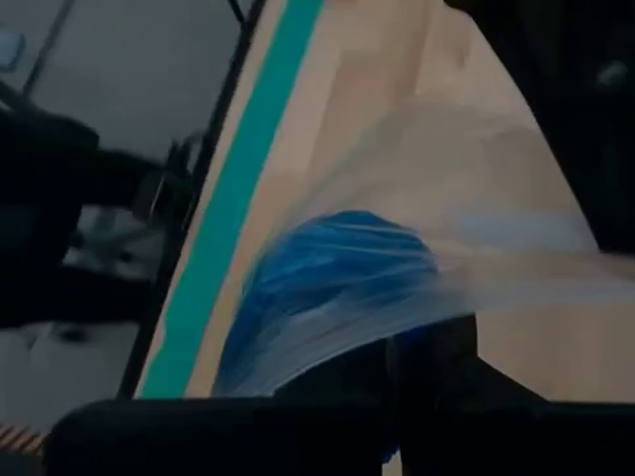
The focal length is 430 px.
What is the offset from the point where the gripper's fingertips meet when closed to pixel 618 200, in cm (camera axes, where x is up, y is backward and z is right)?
(2.6, 3.0, 4.1)

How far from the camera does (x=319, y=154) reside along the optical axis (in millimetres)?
408

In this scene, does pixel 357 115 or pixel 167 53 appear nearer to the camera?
pixel 357 115

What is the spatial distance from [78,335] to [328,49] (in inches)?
55.00

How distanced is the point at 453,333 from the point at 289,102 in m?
0.396

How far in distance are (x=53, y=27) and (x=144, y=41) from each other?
25.64 inches

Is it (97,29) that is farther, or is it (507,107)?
(97,29)

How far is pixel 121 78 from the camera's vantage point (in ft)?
6.000

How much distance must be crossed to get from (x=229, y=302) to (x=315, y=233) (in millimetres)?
310

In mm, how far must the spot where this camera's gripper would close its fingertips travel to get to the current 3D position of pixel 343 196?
280

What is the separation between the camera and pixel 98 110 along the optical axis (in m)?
1.830

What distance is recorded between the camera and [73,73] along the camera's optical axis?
197.2cm

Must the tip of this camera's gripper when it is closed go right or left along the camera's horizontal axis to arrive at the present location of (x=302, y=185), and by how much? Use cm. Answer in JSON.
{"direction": "left", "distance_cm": 3.0}

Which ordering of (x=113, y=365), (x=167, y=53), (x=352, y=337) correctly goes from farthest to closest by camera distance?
(x=167, y=53)
(x=113, y=365)
(x=352, y=337)

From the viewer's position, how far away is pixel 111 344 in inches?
54.78

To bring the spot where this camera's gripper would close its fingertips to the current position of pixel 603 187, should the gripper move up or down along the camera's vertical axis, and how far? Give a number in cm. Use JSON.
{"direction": "up", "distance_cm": 2.9}

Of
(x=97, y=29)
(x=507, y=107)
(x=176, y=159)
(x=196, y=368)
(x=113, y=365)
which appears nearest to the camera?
(x=507, y=107)

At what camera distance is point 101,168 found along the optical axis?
102.9 centimetres

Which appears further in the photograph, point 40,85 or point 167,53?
point 40,85

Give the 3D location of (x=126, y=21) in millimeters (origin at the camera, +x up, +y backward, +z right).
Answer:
(956, -1927, -843)

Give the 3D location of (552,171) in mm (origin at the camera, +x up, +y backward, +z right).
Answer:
(51, -318, 180)

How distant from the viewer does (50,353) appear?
4.864 ft

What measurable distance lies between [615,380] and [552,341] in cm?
4.3

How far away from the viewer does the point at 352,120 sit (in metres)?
0.404

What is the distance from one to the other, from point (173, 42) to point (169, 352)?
1.690m

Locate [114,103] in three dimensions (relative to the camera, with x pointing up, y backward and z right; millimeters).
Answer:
(554, -1803, -835)

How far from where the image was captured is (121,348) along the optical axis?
137.1 cm
